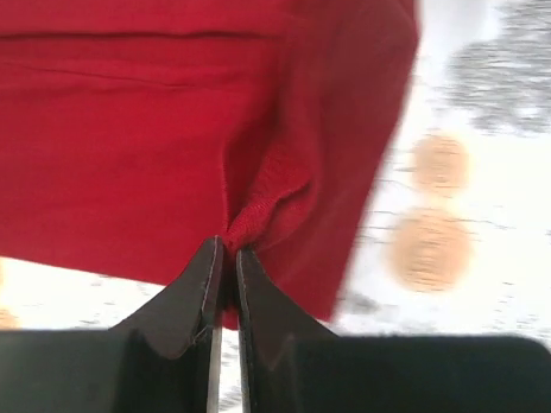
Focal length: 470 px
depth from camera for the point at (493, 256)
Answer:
9.0 in or so.
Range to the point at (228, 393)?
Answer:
Maybe 9.3 in.
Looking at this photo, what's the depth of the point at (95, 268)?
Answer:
Somewhere near 9.3 in.
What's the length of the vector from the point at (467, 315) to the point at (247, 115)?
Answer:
Approximately 5.5 in.
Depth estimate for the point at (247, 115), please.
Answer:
I'd say 8.8 in.
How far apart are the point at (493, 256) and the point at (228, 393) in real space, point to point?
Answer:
Around 5.7 in.
